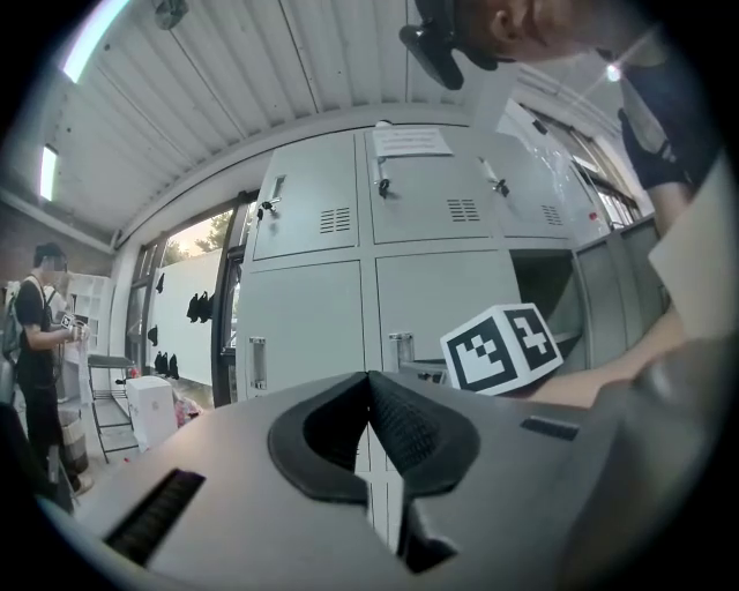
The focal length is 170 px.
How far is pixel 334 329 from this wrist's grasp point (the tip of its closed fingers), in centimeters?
21.4

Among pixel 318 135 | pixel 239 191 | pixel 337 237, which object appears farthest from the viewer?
pixel 239 191

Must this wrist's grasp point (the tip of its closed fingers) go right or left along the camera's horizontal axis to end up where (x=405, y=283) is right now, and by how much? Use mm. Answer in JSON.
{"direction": "right", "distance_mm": 59}

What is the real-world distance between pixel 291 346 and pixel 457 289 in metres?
0.334

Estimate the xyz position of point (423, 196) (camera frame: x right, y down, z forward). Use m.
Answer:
(0.121, -0.214, 0.359)

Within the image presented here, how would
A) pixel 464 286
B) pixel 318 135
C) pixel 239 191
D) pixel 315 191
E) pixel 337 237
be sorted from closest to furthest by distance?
pixel 464 286 → pixel 337 237 → pixel 315 191 → pixel 318 135 → pixel 239 191

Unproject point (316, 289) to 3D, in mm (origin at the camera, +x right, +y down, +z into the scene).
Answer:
(-103, -3, 332)

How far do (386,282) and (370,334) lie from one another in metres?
0.100

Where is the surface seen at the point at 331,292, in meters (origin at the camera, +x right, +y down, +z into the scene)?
(-0.072, 0.003, 0.328)

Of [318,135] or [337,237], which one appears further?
[318,135]

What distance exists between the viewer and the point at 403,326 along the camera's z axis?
0.987ft

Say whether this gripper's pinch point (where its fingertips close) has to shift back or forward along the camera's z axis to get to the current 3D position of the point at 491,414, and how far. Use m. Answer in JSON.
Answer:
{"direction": "back", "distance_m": 0.062}

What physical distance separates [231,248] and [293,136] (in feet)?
3.427

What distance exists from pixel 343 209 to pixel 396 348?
31.2 cm

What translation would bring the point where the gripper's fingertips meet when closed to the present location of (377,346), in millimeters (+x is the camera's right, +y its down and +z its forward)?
(5, 45, 187)

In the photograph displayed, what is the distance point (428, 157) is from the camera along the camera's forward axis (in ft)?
1.272

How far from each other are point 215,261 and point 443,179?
1.829m

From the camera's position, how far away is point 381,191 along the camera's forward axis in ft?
1.084

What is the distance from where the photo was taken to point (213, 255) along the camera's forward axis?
1297 mm

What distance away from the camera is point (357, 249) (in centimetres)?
34.3

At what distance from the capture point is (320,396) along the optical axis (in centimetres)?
7.3

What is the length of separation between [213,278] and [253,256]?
4.573ft

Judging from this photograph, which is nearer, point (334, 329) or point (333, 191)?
point (334, 329)

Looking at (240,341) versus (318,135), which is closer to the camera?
(240,341)

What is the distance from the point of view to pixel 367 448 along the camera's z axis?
25.3 cm

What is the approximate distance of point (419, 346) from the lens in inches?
11.39

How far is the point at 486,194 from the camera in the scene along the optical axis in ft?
1.141
